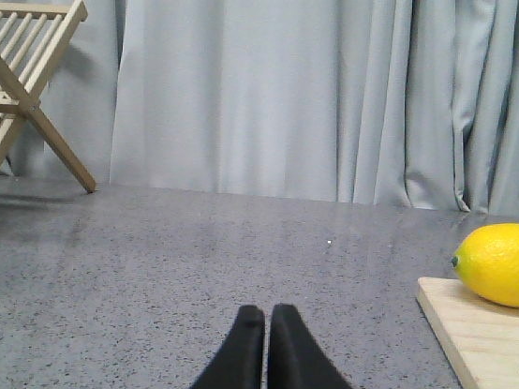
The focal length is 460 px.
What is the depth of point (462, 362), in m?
0.294
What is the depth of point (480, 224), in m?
0.668
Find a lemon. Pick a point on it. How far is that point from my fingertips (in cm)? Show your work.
Where the fingertips would meet: pixel (266, 337), depth ≈ 11.6 cm
Lemon: pixel (512, 262), depth ≈ 34.1 cm
Forward = object depth - fingertip depth = 34.1 - 11.6 = 22.5 cm
Right of the fingertips ≈ 17.9 cm
Down from the fingertips ≈ 0.9 cm
Total distance = √(forward² + right² + down²) = √(22.5² + 17.9² + 0.9²) = 28.8 cm
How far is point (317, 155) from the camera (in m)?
0.731
